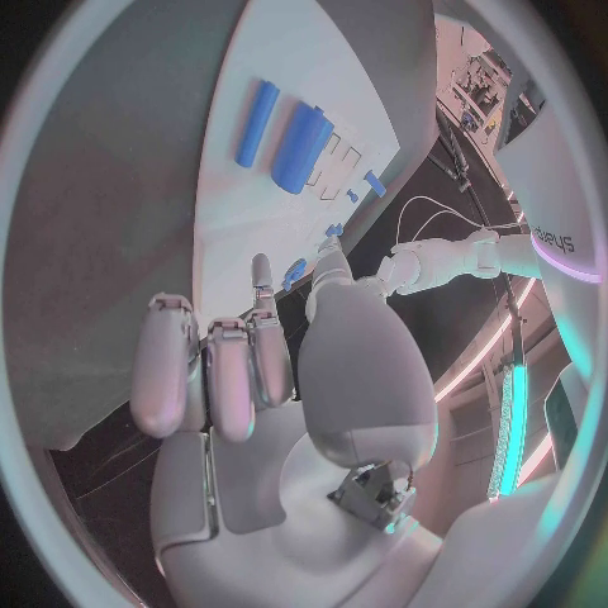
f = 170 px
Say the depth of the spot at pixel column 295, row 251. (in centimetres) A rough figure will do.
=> 33 cm
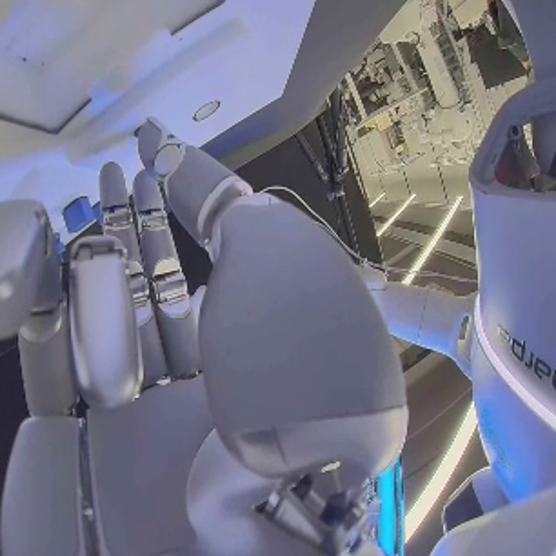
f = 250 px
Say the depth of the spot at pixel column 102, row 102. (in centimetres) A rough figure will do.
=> 8 cm
